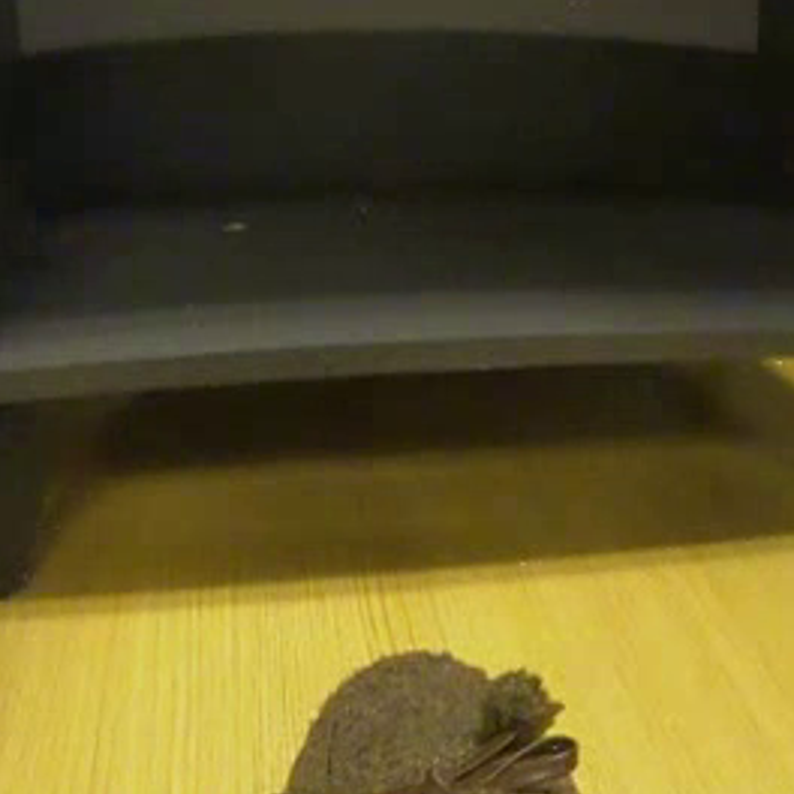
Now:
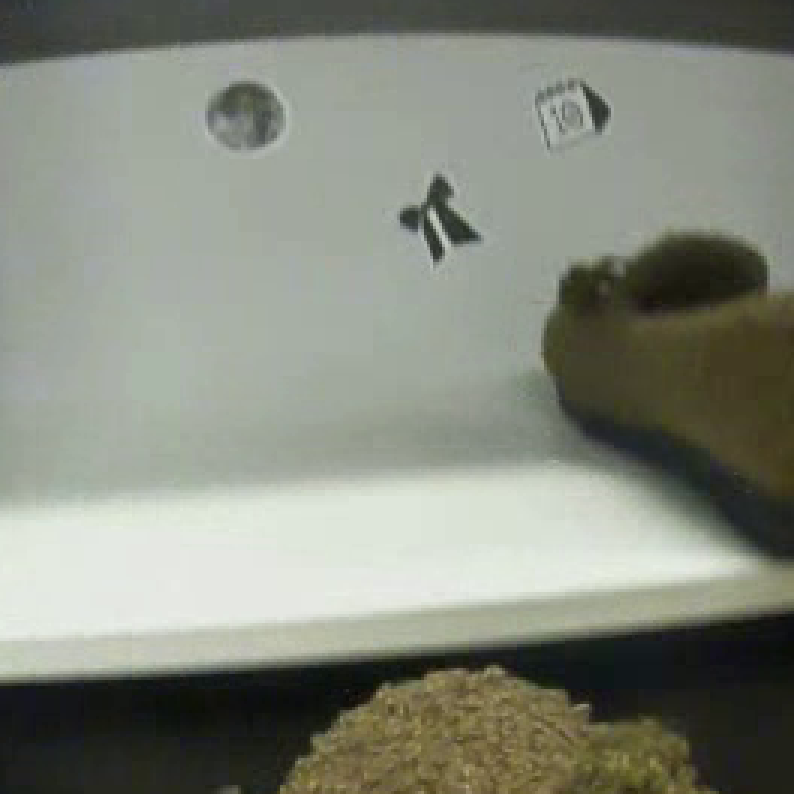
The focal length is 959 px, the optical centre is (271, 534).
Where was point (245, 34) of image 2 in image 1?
out of view
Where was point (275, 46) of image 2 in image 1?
out of view
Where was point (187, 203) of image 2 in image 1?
out of view
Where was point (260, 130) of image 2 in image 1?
out of view
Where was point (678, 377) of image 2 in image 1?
out of view
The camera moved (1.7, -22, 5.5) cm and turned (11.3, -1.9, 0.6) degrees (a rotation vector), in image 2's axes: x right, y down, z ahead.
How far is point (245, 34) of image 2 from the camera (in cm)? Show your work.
In image 1: out of view, so can't triangulate
Depth by eye ≈ 44.7 cm
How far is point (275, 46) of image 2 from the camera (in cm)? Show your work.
In image 1: out of view, so can't triangulate
Depth by eye ≈ 45.1 cm
